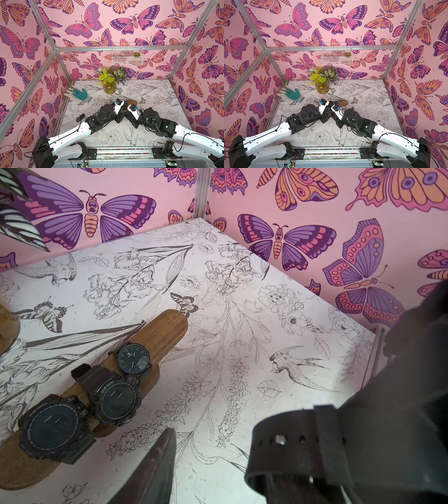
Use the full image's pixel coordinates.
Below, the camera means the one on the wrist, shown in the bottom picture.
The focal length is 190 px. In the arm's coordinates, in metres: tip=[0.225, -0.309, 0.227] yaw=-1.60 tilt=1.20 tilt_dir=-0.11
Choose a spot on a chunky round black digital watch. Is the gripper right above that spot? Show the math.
Chunky round black digital watch: at (115, 401)
Spot straight below the gripper: (187, 484)
Gap right in the image ≈ -0.095 m
Gap up in the image ≈ 0.062 m
Image right, in the arm's axes = (cos(yaw), sin(yaw)) = (cos(-1.60), sin(-1.60)) = (-0.029, -1.000)
Image up, in the arm's axes = (-sin(yaw), cos(yaw)) = (1.000, -0.029)
Move = gap right × image right + gap up × image up = -0.095 × (-0.029, -1.000) + 0.062 × (1.000, -0.029) = (0.065, 0.093) m
Goal = tip + move = (0.225, -0.309) + (0.065, 0.093) = (0.290, -0.216) m
Distance to move = √(0.065² + 0.093²) = 0.113 m
Lined up (within 0.02 m)? 0.113 ≥ 0.02, so no
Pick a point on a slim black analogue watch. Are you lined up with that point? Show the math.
Slim black analogue watch: at (134, 359)
Spot straight below the gripper: (187, 484)
Gap right in the image ≈ -0.089 m
Gap up in the image ≈ 0.116 m
Image right, in the arm's axes = (cos(yaw), sin(yaw)) = (cos(-1.60), sin(-1.60)) = (-0.029, -1.000)
Image up, in the arm's axes = (-sin(yaw), cos(yaw)) = (1.000, -0.029)
Move = gap right × image right + gap up × image up = -0.089 × (-0.029, -1.000) + 0.116 × (1.000, -0.029) = (0.119, 0.086) m
Goal = tip + move = (0.225, -0.309) + (0.119, 0.086) = (0.344, -0.223) m
Distance to move = √(0.119² + 0.086²) = 0.147 m
Lined up (within 0.02 m)? 0.147 ≥ 0.02, so no
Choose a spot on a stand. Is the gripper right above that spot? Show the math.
Stand: at (163, 331)
Spot straight below the gripper: (187, 484)
Gap right in the image ≈ -0.062 m
Gap up in the image ≈ 0.170 m
Image right, in the arm's axes = (cos(yaw), sin(yaw)) = (cos(-1.60), sin(-1.60)) = (-0.029, -1.000)
Image up, in the arm's axes = (-sin(yaw), cos(yaw)) = (1.000, -0.029)
Move = gap right × image right + gap up × image up = -0.062 × (-0.029, -1.000) + 0.170 × (1.000, -0.029) = (0.172, 0.057) m
Goal = tip + move = (0.225, -0.309) + (0.172, 0.057) = (0.397, -0.252) m
Distance to move = √(0.172² + 0.057²) = 0.181 m
Lined up (within 0.02 m)? 0.181 ≥ 0.02, so no
